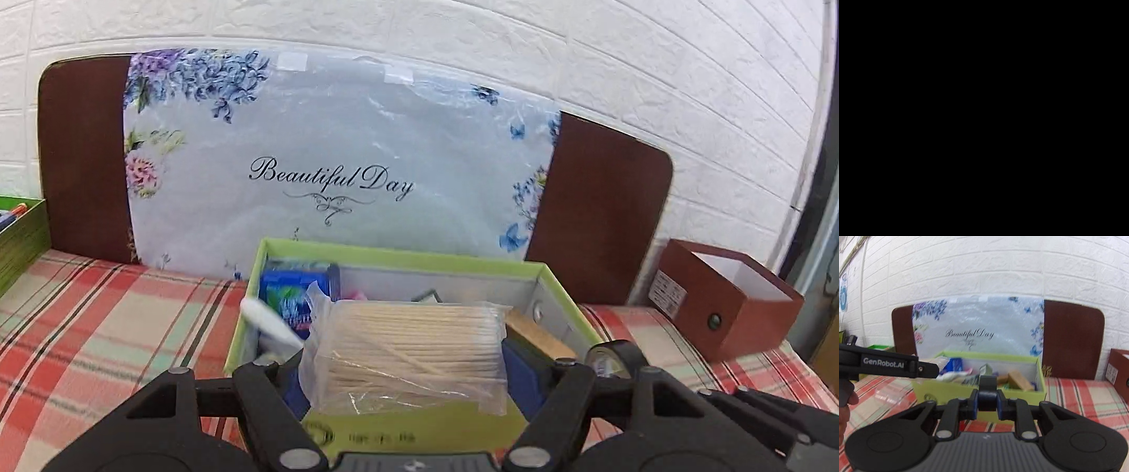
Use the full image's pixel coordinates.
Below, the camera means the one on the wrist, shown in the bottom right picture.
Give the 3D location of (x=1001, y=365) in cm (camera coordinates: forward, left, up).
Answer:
(38.5, -4.5, -3.1)

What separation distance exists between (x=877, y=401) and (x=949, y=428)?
0.394m

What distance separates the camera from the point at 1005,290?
1.373ft

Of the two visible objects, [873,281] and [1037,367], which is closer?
[1037,367]

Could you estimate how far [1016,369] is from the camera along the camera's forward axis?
376mm

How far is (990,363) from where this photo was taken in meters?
0.391

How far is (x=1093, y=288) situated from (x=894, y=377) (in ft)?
2.423

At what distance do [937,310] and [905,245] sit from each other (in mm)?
413

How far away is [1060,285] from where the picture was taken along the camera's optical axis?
0.364 metres

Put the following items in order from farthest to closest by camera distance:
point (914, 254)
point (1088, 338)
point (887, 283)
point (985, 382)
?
point (887, 283), point (914, 254), point (1088, 338), point (985, 382)

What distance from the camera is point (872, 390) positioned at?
0.360 m

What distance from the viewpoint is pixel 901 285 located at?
521 mm

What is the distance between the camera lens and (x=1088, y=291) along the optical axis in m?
0.337

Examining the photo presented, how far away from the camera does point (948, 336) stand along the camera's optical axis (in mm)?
496

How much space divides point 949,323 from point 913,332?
0.612ft

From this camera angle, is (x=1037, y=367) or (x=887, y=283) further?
(x=887, y=283)

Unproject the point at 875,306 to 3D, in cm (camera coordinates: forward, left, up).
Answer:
(60.8, 59.8, 26.6)
